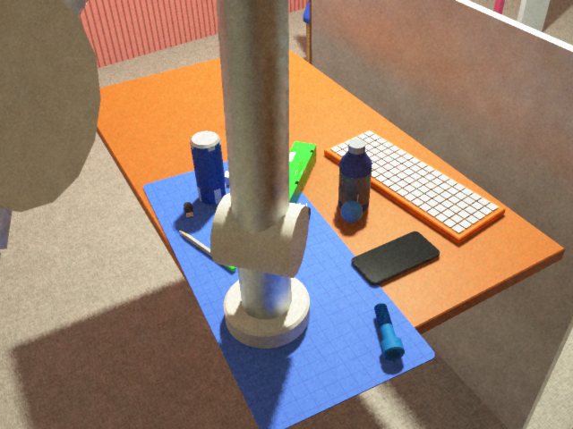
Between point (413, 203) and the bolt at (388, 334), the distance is 32 cm.
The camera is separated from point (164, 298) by 188 cm.
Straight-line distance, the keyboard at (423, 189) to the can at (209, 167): 40 cm.
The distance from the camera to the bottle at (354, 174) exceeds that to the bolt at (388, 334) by 19 cm.
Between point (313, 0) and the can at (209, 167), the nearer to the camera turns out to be the can at (209, 167).
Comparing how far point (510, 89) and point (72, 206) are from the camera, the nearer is point (510, 89).
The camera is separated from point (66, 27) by 27 cm.
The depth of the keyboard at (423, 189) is 107 cm.
